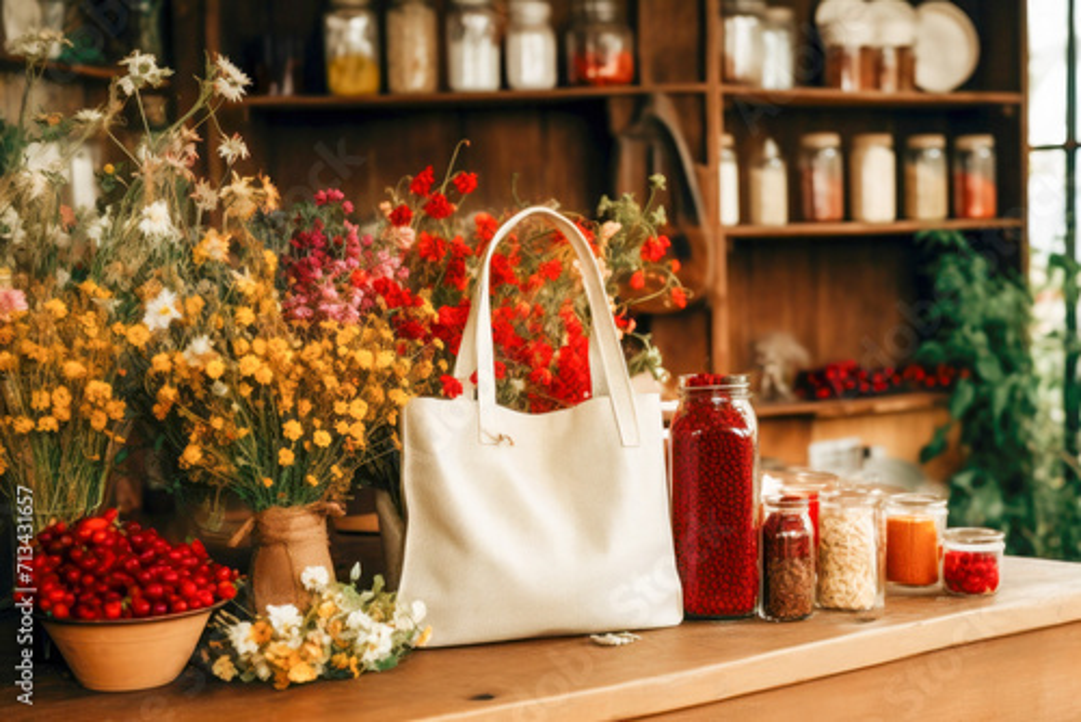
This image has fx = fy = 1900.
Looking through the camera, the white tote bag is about 2.09 m away.
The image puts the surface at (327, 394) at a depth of 2.02 m.
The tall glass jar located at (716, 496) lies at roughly 2.13 m from the camera.
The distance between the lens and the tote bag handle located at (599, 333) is 2.12 m.
